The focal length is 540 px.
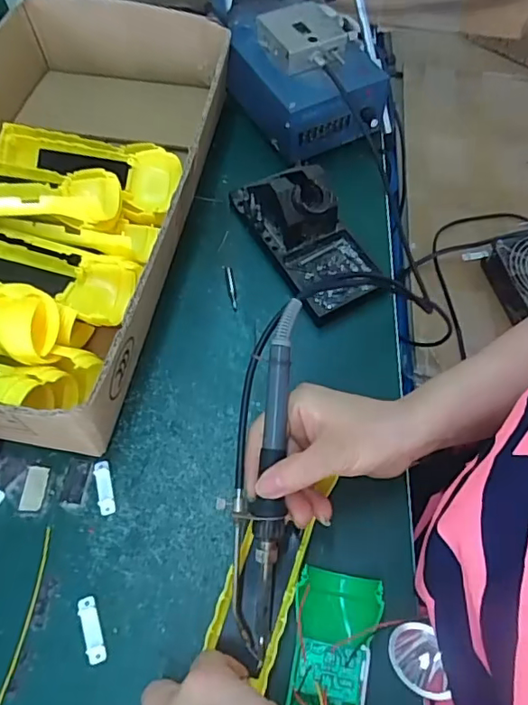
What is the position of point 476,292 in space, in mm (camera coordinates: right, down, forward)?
(279, -81, 676)

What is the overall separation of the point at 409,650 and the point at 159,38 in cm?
58.0

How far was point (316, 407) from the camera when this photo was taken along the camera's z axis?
333 mm

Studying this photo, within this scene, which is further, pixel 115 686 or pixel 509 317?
pixel 509 317

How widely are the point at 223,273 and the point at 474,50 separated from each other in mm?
754

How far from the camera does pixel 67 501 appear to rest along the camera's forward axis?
1.273ft

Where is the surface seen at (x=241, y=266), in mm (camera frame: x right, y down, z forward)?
(-18, -79, 481)

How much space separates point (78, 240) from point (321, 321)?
20.3 cm

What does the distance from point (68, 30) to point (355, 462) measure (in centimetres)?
53.2

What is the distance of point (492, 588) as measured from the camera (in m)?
0.240

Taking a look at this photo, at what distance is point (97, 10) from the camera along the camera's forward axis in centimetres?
53.3

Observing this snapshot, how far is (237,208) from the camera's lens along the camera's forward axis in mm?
501

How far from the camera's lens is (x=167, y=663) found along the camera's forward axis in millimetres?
342

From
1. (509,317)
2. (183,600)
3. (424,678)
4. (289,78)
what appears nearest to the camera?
(424,678)

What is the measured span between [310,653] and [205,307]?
0.268 meters

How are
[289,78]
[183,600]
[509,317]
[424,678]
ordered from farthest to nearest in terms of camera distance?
[509,317], [289,78], [183,600], [424,678]

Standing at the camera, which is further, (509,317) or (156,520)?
(509,317)

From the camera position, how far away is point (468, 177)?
2.644 feet

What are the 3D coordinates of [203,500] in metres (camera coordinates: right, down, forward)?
(-0.040, 0.102, 0.385)

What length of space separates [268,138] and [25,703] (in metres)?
0.498

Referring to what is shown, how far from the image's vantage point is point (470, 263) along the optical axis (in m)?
0.694

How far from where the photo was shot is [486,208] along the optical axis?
29.06 inches

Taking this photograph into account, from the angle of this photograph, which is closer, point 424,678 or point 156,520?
point 424,678
